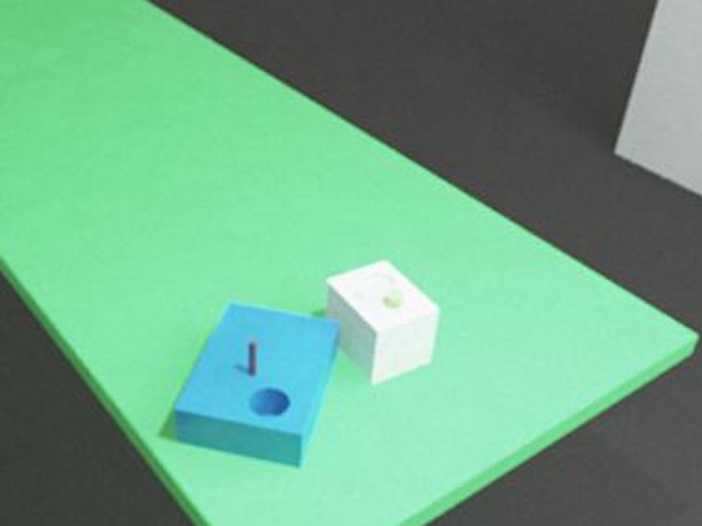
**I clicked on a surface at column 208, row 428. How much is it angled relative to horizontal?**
90 degrees

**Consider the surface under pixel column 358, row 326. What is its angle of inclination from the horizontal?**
89 degrees

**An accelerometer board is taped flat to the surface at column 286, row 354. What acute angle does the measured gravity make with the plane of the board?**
90 degrees

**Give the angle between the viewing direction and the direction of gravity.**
55 degrees

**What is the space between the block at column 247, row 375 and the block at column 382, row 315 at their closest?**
7 mm

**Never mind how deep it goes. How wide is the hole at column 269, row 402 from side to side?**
41 mm

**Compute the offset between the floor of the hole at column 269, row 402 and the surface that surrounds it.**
38 mm

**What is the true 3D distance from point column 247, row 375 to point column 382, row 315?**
154 mm

